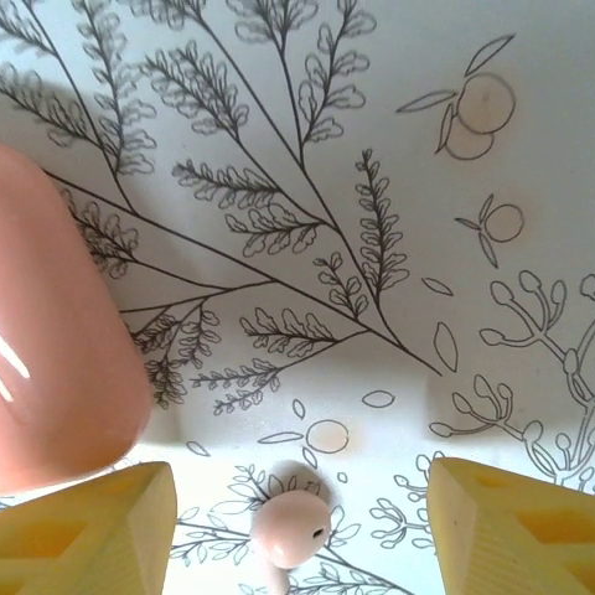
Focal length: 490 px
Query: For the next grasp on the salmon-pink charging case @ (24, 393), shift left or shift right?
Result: left
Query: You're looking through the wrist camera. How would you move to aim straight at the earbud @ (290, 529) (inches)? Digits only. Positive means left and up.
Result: (0.1, -0.6)
